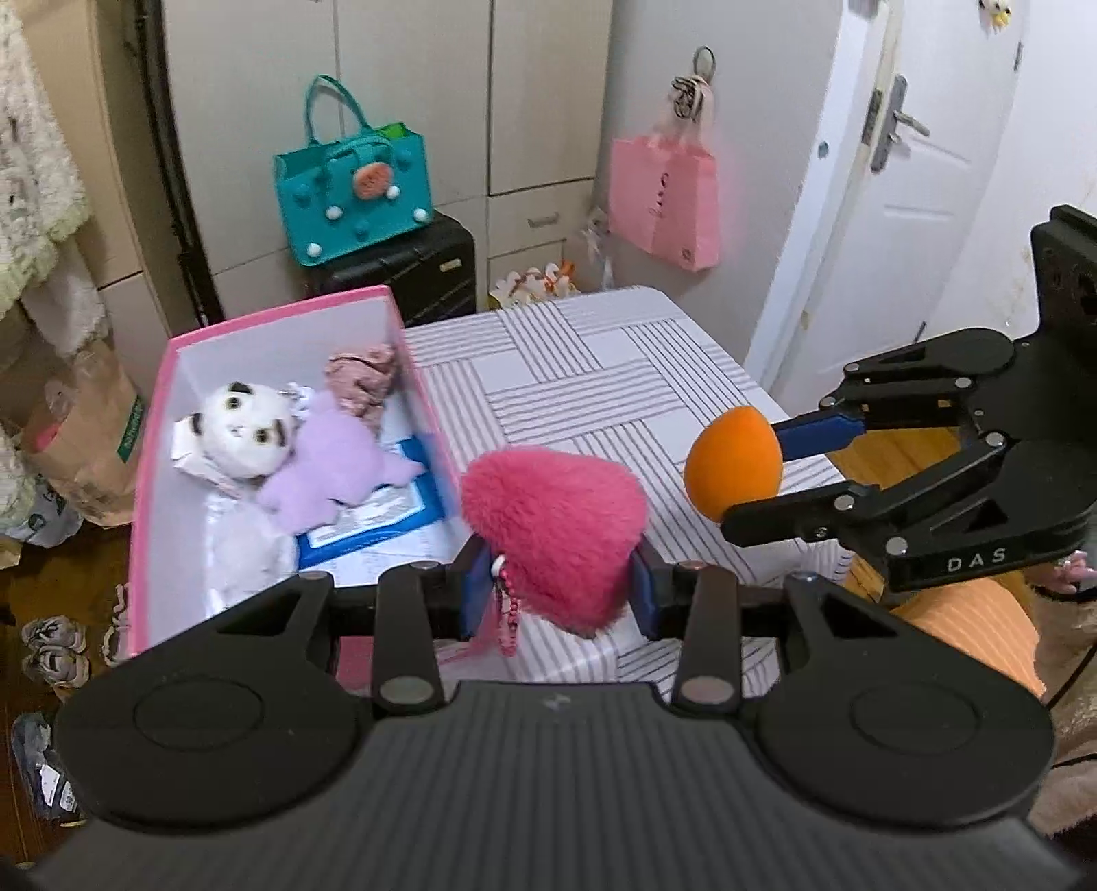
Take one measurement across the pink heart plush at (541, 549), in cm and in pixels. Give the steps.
Actual span ≈ 4.8 cm
Endpoints: (528, 606), (565, 453)
Span in the image = √((565 − 528)² + (606 − 453)²) = 157 px
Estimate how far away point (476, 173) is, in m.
1.137
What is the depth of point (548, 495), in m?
0.145
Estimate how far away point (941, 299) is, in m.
1.356
